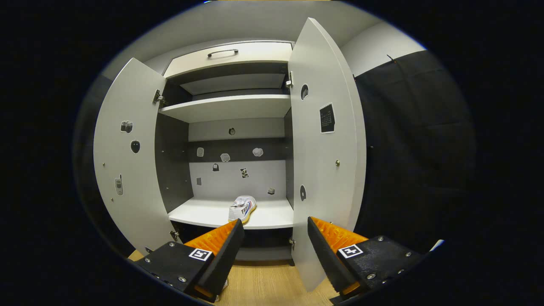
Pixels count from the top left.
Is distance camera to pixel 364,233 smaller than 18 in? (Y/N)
N.
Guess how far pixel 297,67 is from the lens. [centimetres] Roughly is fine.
27 cm.
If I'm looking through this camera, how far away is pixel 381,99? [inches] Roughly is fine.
26 in.
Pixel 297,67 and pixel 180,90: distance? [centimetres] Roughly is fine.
54 cm.
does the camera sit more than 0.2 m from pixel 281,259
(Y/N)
Y.
